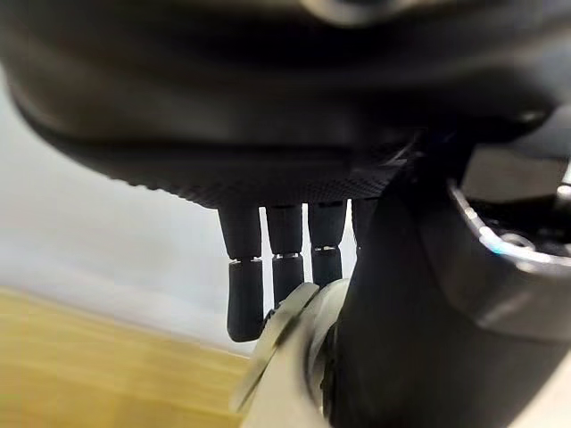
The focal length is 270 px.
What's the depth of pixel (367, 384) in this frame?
7.3 centimetres
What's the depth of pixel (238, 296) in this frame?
13.4 centimetres
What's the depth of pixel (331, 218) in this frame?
13.1 centimetres
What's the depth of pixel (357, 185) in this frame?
8.5 centimetres
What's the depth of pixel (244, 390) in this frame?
8.2 centimetres
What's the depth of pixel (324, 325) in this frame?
8.4 centimetres
